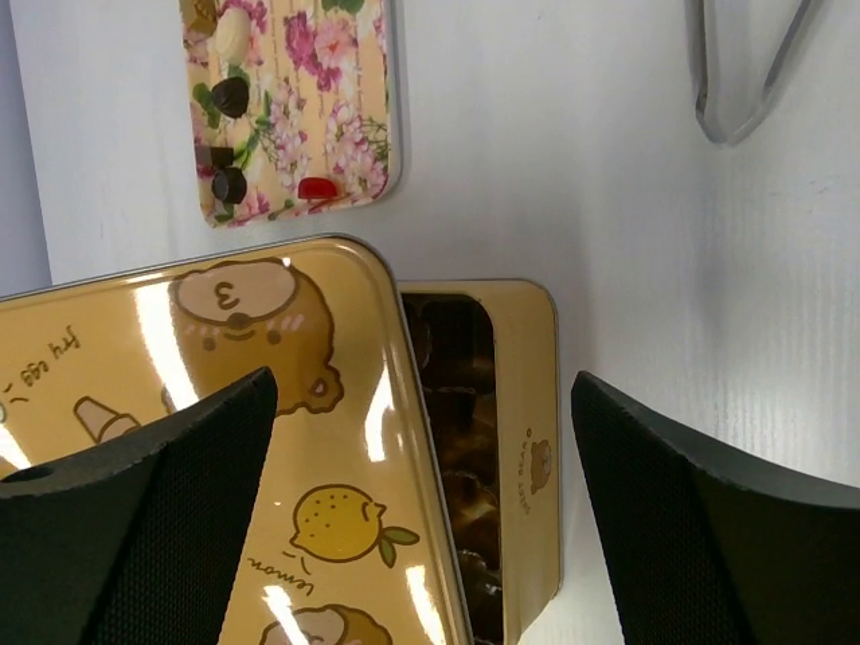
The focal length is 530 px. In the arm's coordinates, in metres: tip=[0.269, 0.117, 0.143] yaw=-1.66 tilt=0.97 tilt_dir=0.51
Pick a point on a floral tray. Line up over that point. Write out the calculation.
Floral tray: pixel (337, 81)
Spot straight below the gripper: (600, 336)
Offset right in the picture ≈ -0.172 m
Offset up in the picture ≈ 0.145 m
Picture right, in the arm's axes = (cos(yaw), sin(yaw)) = (cos(-1.66), sin(-1.66)) = (-0.089, -0.996)
Picture up, in the arm's axes = (-sin(yaw), cos(yaw)) = (0.996, -0.089)
Move = offset right * picture right + offset up * picture up = -0.172 * (-0.089, -0.996) + 0.145 * (0.996, -0.089) = (0.160, 0.158) m
Target = tip + move = (0.269, 0.117) + (0.160, 0.158) = (0.429, 0.275) m
Distance to move = sqrt(0.160^2 + 0.158^2) = 0.225 m
Lined up before moving (within 0.02 m)? 0.225 >= 0.02, so no
